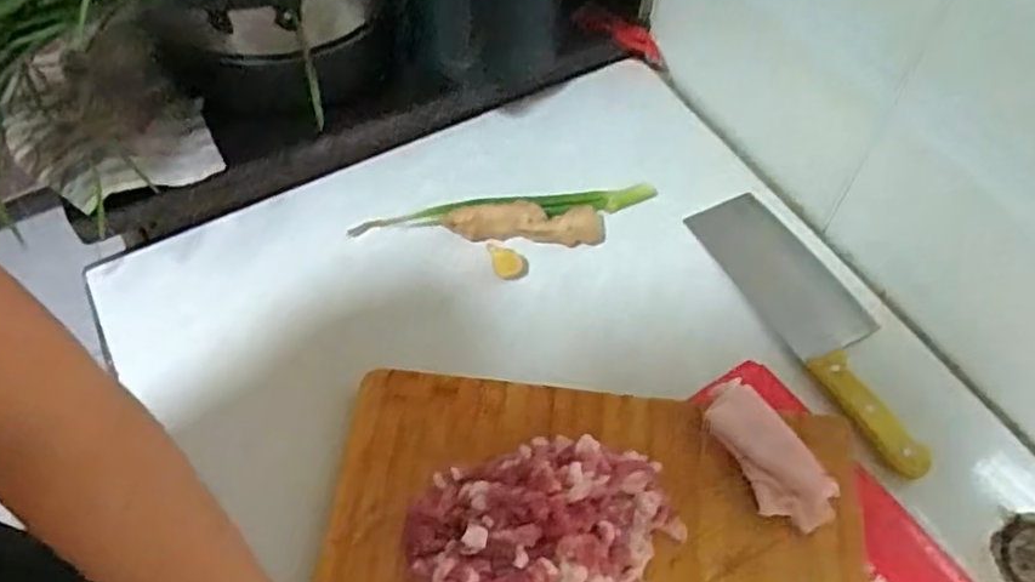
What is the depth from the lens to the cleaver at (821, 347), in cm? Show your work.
Edges: (709, 207), (930, 467)
Real span across the view ~ 28.3 cm
Span in pixels = sqrt((930 - 709)**2 + (467 - 207)**2) = 341 px
Focal length ~ 780 px
Distance = focal length * real span / span in pixels = 780 * 28.3 / 341 = 64.7 cm
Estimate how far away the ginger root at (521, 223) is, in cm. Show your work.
Edges: (438, 220), (605, 229)
Real span across the view ~ 15.2 cm
Span in pixels = sqrt((605 - 438)**2 + (229 - 220)**2) = 167 px
Distance = focal length * real span / span in pixels = 780 * 15.2 / 167 = 71.0 cm
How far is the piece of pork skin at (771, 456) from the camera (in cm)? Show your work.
Edges: (714, 388), (822, 525)
Real span across the view ~ 12.4 cm
Span in pixels = sqrt((822 - 714)**2 + (525 - 388)**2) = 174 px
Distance = focal length * real span / span in pixels = 780 * 12.4 / 174 = 55.6 cm
